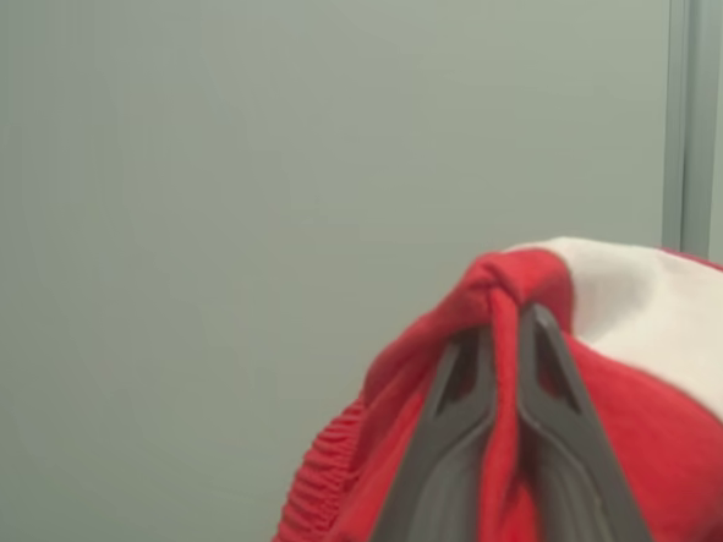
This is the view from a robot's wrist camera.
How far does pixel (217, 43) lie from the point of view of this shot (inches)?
22.6 inches.
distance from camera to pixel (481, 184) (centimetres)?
62.3 centimetres, roughly.
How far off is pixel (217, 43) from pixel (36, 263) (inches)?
I get 9.6 inches.
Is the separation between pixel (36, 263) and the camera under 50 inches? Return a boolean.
True
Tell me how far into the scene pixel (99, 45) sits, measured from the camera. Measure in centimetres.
That's 56.5 centimetres.
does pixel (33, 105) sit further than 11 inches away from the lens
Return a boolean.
True
